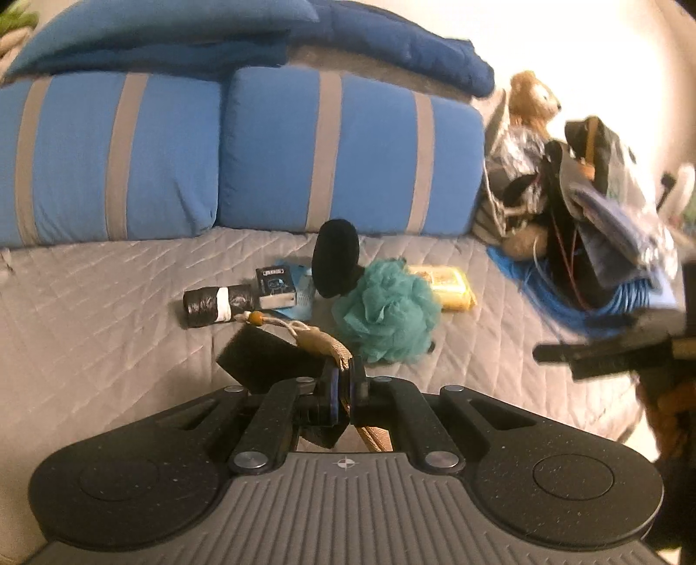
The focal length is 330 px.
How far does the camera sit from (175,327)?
36.6 centimetres

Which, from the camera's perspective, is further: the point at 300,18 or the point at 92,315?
the point at 300,18

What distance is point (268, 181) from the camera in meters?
0.556

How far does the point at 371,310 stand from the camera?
14.09 inches

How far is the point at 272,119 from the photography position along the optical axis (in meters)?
0.515

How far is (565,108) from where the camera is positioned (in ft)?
2.860

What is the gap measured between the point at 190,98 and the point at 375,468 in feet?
2.053

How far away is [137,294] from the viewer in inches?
15.73

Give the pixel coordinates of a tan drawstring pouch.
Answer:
(322,343)

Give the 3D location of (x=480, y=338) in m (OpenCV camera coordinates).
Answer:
(0.206, 0.074, 0.457)

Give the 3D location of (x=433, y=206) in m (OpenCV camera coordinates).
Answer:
(0.195, -0.183, 0.677)

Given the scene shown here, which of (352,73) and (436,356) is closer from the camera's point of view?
(436,356)

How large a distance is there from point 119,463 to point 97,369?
1.118 feet

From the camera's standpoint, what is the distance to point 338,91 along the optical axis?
0.537m

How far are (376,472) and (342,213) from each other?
59.1cm

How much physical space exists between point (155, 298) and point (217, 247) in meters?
0.163

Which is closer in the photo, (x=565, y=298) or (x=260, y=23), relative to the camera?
(x=260, y=23)

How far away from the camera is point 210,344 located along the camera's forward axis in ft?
1.183

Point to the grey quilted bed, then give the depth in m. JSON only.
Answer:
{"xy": [109, 313], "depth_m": 0.357}
